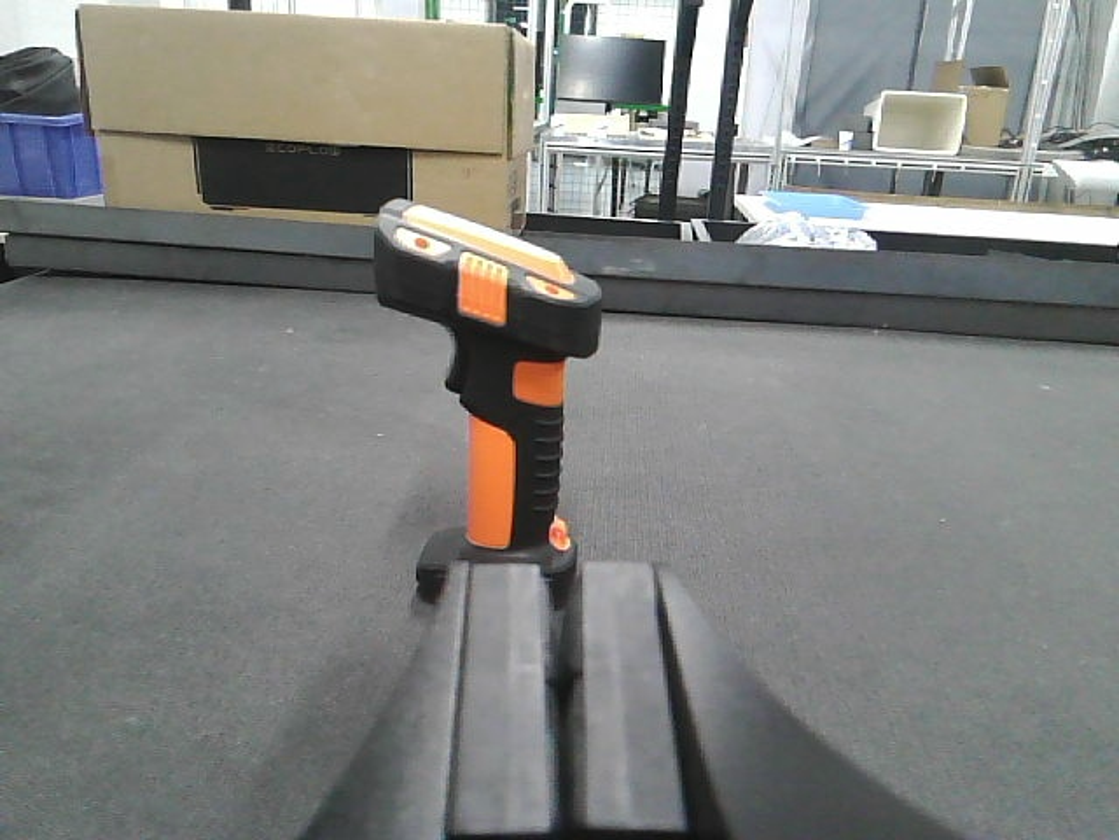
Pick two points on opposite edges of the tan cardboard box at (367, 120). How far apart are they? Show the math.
Physical span ≈ 49.4 cm
Edges: (89, 107), (530, 128)
Span in the image = √((530 − 89)² + (128 − 107)²) = 441 px
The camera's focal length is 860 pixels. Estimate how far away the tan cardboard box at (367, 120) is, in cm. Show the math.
Depth = focal length × physical span / span in the image = 860 × 49.4 / 441 = 96.3 cm
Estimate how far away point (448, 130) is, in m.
0.960
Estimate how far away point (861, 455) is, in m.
0.612
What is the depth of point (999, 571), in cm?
47.1
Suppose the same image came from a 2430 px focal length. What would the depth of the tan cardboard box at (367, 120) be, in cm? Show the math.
Depth = focal length × physical span / span in the image = 2430 × 49.4 / 441 = 272.2 cm
